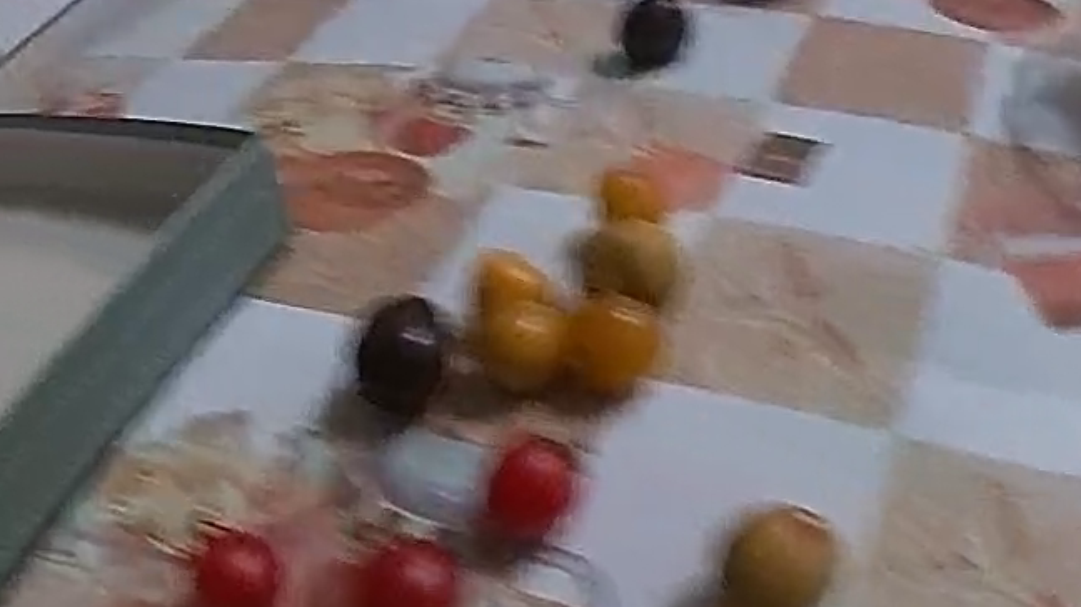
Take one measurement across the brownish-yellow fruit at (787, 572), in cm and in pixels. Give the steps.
Physical size ~ 2.1 cm
Edge pixels: (724, 551), (829, 586)
Size in pixels = sqrt((829 - 724)**2 + (586 - 551)**2) = 111 px
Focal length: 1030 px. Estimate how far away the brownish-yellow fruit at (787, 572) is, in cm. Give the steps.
Distance = focal length * physical size / size in pixels = 1030 * 2.1 / 111 = 19.5 cm
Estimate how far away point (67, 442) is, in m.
0.239
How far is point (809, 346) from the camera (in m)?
0.243
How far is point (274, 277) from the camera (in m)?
0.295
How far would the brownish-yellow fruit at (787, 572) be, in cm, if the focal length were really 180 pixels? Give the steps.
Distance = focal length * physical size / size in pixels = 180 * 2.1 / 111 = 3.4 cm
